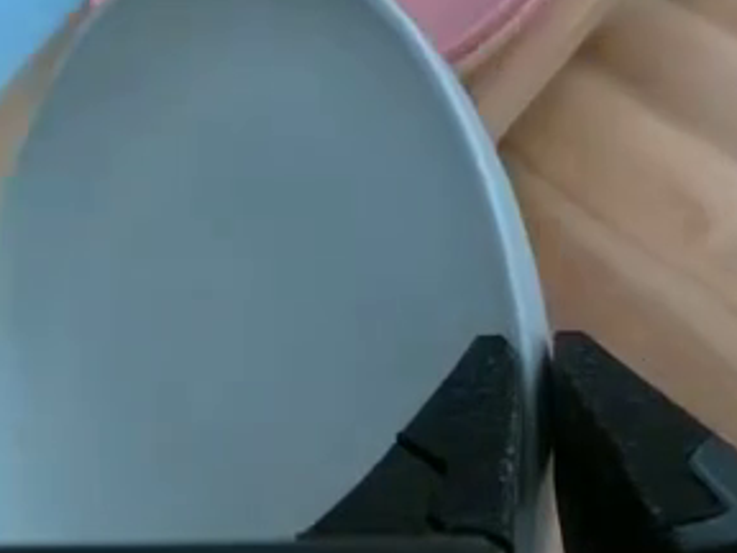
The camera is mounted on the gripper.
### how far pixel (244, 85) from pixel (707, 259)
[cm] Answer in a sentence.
Pixel (244, 85) and pixel (707, 259) sit about 19.1 centimetres from each other.

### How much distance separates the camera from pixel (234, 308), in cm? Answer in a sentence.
From where the picture was taken, pixel (234, 308) is about 15.9 centimetres away.

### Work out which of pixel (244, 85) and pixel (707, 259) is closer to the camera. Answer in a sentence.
When pixel (244, 85) and pixel (707, 259) are compared by distance to the camera, the closer is pixel (244, 85).

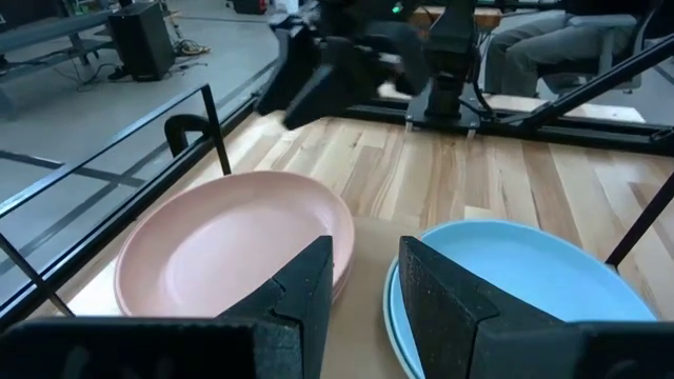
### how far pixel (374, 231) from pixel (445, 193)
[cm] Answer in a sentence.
Pixel (374, 231) and pixel (445, 193) sit about 16.8 centimetres from each other.

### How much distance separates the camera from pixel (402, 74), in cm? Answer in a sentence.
From where the picture was taken, pixel (402, 74) is about 24.5 centimetres away.

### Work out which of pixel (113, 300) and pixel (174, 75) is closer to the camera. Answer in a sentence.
When pixel (113, 300) and pixel (174, 75) are compared by distance to the camera, the closer is pixel (113, 300).

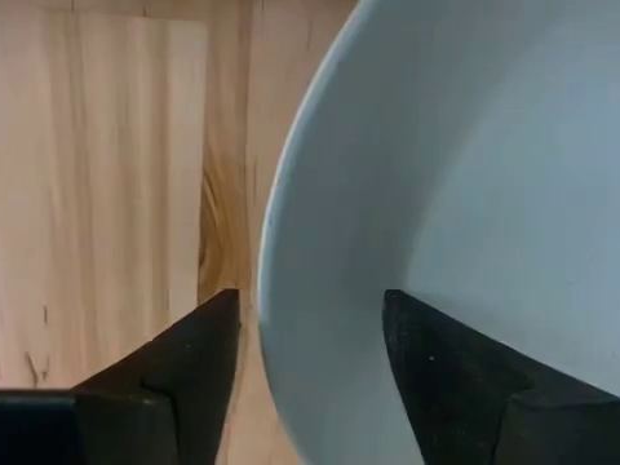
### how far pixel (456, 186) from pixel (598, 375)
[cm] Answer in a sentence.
Pixel (456, 186) and pixel (598, 375) sit about 7.2 centimetres from each other.

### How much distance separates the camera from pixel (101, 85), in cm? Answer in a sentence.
From where the picture was taken, pixel (101, 85) is about 10.3 centimetres away.

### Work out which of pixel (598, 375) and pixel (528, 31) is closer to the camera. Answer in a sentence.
When pixel (598, 375) and pixel (528, 31) are compared by distance to the camera, the closer is pixel (528, 31).

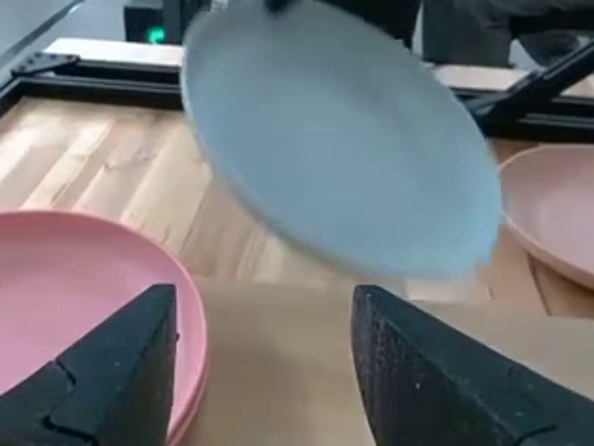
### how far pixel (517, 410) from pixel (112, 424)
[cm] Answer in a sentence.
Pixel (517, 410) and pixel (112, 424) sit about 4.1 centimetres from each other.

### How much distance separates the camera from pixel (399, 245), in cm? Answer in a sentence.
From where the picture was taken, pixel (399, 245) is about 31.4 centimetres away.

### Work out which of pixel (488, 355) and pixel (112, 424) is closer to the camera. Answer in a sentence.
When pixel (488, 355) and pixel (112, 424) are compared by distance to the camera, the closer is pixel (112, 424).

